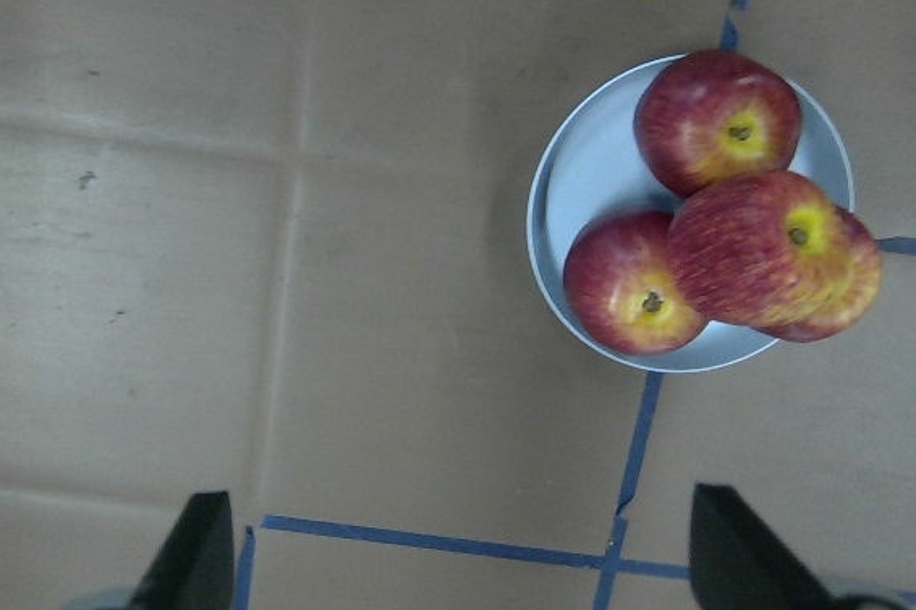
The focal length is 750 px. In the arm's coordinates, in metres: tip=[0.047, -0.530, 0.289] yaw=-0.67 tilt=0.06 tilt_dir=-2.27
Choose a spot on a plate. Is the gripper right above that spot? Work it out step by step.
Plate: at (594, 173)
Going straight down, the gripper lands at: (424, 257)
Error right in the image ≈ 0.097 m
Error up in the image ≈ 0.048 m
Image right, in the arm's axes = (cos(yaw), sin(yaw)) = (cos(-0.67), sin(-0.67)) = (0.784, -0.621)
Image up, in the arm's axes = (-sin(yaw), cos(yaw)) = (0.621, 0.784)
Move = error right · image right + error up · image up = 0.097 · (0.784, -0.621) + 0.048 · (0.621, 0.784) = (0.106, -0.023) m
Target = tip + move = (0.047, -0.530) + (0.106, -0.023) = (0.153, -0.553) m
Length of the move = √(0.106² + (-0.023)²) = 0.108 m
Lined up (within 0.02 m)? 0.108 ≥ 0.02, so no
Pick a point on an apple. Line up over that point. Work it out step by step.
Apple: at (716, 117)
Going straight down, the gripper lands at: (424, 257)
Error right in the image ≈ 0.138 m
Error up in the image ≈ 0.080 m
Image right, in the arm's axes = (cos(yaw), sin(yaw)) = (cos(-0.67), sin(-0.67)) = (0.784, -0.621)
Image up, in the arm's axes = (-sin(yaw), cos(yaw)) = (0.621, 0.784)
Move = error right · image right + error up · image up = 0.138 · (0.784, -0.621) + 0.080 · (0.621, 0.784) = (0.158, -0.023) m
Target = tip + move = (0.047, -0.530) + (0.158, -0.023) = (0.205, -0.553) m
Length of the move = √(0.158² + (-0.023)²) = 0.160 m
Lined up to begin with (within 0.02 m)? 0.160 ≥ 0.02, so no
